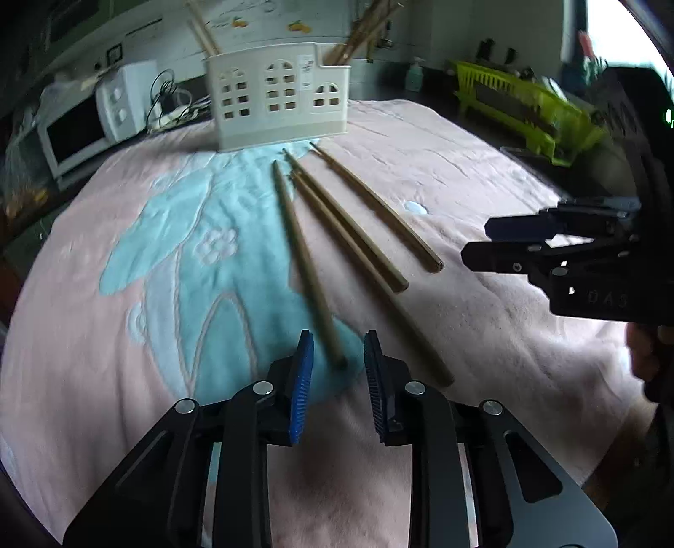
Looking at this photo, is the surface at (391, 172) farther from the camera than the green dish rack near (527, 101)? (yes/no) no
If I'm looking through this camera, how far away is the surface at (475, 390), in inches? about 4.6 in
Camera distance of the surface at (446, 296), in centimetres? about 15.8 cm
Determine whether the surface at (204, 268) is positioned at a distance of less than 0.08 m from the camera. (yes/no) no
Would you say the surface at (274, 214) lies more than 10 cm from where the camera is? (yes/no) yes
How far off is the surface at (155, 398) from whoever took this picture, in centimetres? about 10.5 cm
